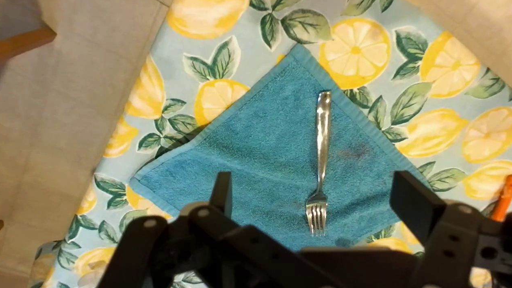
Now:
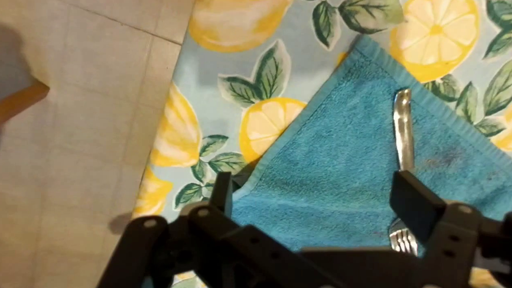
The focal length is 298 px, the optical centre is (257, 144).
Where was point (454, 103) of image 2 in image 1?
[367, 110]
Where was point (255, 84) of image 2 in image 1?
[212, 66]
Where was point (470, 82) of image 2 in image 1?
[380, 96]
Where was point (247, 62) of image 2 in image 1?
[207, 48]
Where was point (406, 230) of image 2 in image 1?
[320, 204]
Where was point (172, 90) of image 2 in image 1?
[147, 59]
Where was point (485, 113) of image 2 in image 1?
[392, 123]
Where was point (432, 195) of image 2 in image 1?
on the gripper
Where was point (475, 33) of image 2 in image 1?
[386, 58]
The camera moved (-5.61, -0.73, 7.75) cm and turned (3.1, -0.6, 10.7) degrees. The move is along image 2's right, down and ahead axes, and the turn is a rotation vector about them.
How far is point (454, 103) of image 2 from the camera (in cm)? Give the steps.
Same point in image 1: (367, 110)
Lens distortion: small
Without the rotation = (367, 110) rotated by (-3.1, 0.6, -10.7) degrees = (363, 106)
Shift in x = 363 - 454 = -91 px
Pixels from centre = 363 - 257 = 106 px
Depth = (focal length * move right - pixels from centre * move ahead) / shift = (298 * (-5.61) - 106 * 7.75) / (-91) = (-1671.78 - 821.5) / (-91) = -2493.28 / (-91) = 27.4 cm
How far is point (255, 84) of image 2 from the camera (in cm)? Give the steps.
Same point in image 1: (212, 66)
Lens distortion: small
Without the rotation = (212, 66) rotated by (-3.1, 0.6, -10.7) degrees = (204, 92)
Shift in x = 204 - 255 = -51 px
Pixels from centre = 204 - 257 = -53 px
Depth = (focal length * move right - pixels from centre * move ahead) / shift = (298 * (-5.61) - (-53) * 7.75) / (-51) = (-1671.78 - (-410.75)) / (-51) = -1261.03 / (-51) = 24.7 cm
